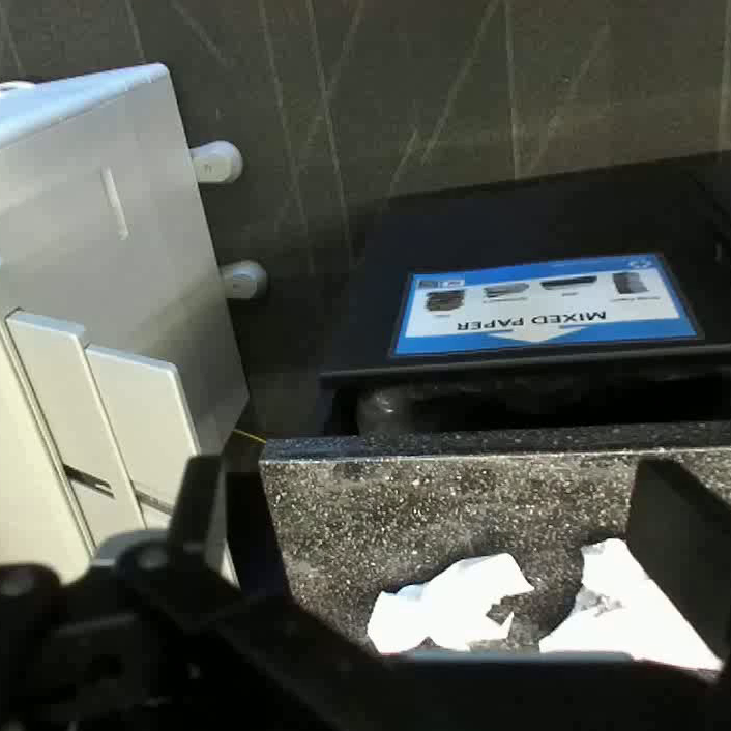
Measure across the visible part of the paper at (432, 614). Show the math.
Real span ≈ 15.6 cm
Edges: (366, 635), (530, 584)
Span in the image = √((530 - 366)² + (635 - 584)²) = 172 px
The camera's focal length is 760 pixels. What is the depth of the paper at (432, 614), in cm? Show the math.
Depth = focal length · real span / span in the image = 760 · 15.6 / 172 = 68.9 cm
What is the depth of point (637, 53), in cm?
116.3
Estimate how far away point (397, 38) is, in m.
1.24
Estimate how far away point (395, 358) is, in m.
0.78
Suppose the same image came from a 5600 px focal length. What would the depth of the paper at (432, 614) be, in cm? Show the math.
Depth = focal length · real span / span in the image = 5600 · 15.6 / 172 = 507.9 cm
